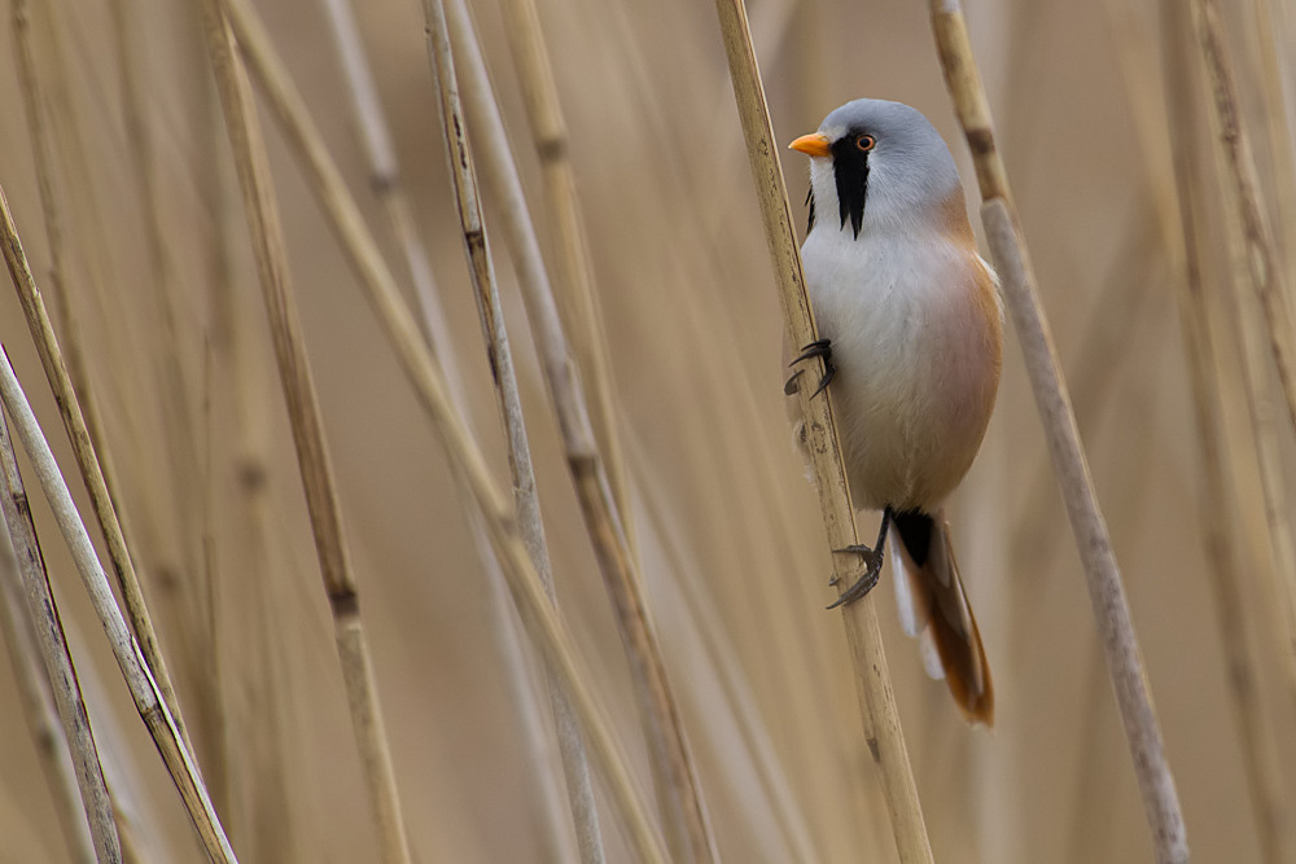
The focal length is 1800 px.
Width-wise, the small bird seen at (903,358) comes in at 4.1 centimetres.
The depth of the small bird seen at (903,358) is 34.2 centimetres.
